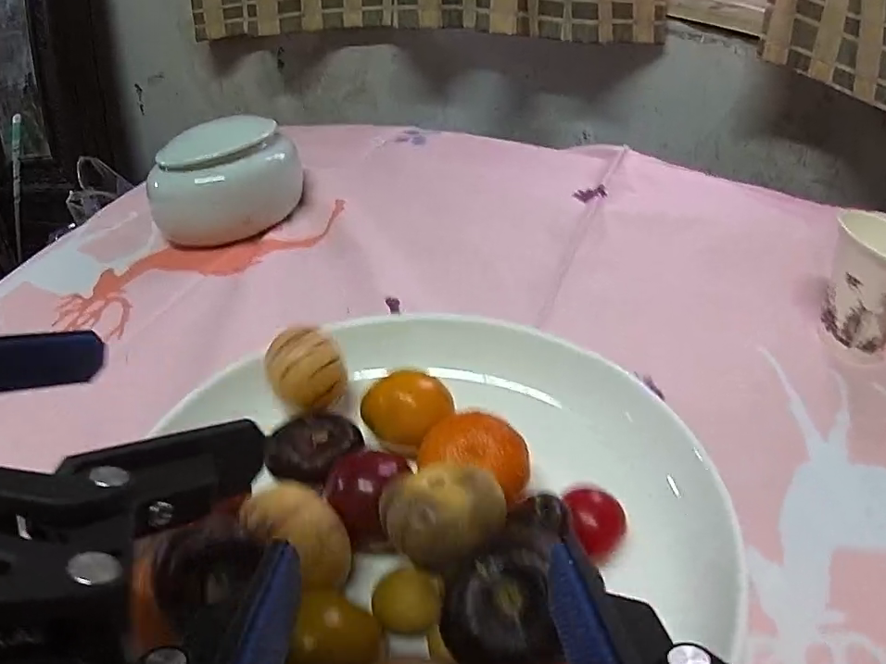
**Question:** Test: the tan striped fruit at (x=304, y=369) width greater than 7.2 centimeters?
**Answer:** No.

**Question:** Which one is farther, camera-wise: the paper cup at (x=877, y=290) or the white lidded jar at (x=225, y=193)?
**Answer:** white lidded jar

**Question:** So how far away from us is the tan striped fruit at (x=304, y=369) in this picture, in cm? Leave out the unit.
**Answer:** 24.8

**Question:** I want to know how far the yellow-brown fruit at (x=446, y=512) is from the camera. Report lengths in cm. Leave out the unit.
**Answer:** 18.3

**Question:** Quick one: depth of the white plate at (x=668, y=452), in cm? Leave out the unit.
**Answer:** 23.0

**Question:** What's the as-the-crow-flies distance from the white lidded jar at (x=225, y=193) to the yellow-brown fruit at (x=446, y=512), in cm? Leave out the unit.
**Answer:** 34.1

